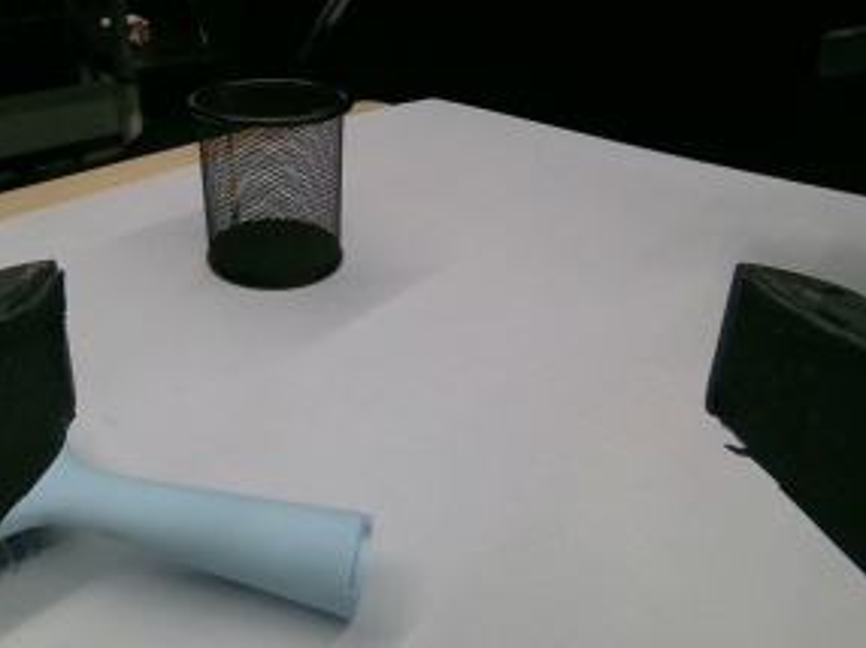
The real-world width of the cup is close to 75 mm.
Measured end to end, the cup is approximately 126 mm.
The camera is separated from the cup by 363 mm.
